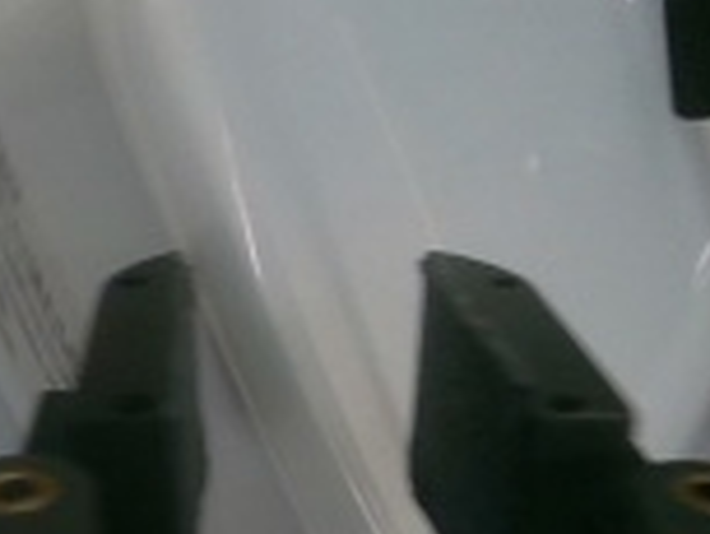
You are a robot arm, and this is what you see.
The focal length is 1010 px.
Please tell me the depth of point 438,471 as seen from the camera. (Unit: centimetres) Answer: Maybe 10.4cm.
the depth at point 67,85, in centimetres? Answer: I'd say 11.3cm.
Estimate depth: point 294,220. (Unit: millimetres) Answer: I'd estimate 119mm.
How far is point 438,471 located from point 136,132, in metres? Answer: Looks like 0.047m.
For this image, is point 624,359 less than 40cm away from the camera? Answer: yes
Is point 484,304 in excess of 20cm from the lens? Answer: no
